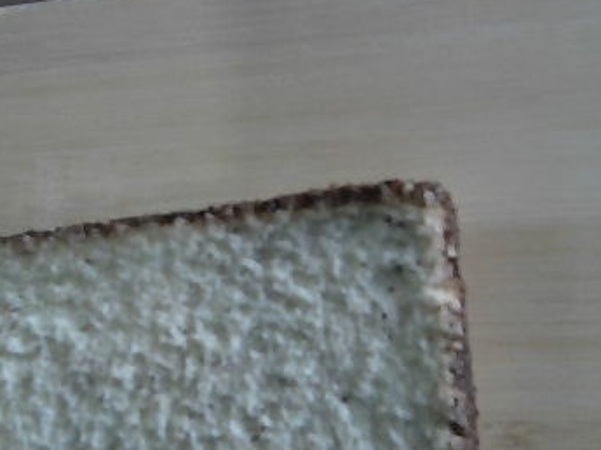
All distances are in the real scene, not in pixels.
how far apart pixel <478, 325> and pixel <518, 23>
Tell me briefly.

Estimated: 60mm.

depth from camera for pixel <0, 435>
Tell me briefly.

Maybe 164mm.

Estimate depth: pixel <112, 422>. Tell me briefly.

Close to 160mm.

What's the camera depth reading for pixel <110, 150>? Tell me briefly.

I'd estimate 178mm.

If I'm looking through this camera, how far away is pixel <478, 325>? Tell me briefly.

159mm from the camera.

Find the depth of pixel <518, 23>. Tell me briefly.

Somewhere near 163mm.

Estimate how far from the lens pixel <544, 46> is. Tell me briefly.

Roughly 161mm from the viewpoint.

